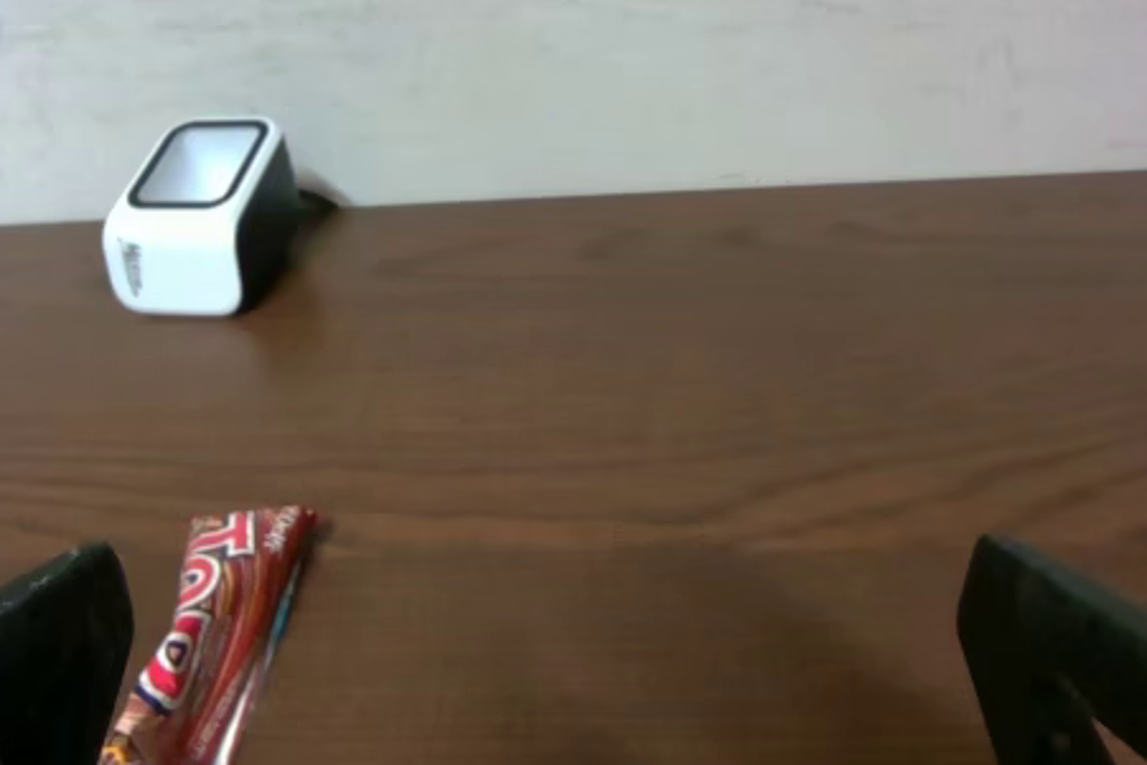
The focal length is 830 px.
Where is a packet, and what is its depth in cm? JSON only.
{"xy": [176, 728], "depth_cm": 25.3}
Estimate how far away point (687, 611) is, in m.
0.287
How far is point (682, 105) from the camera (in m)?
0.569
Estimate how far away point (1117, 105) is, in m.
0.552
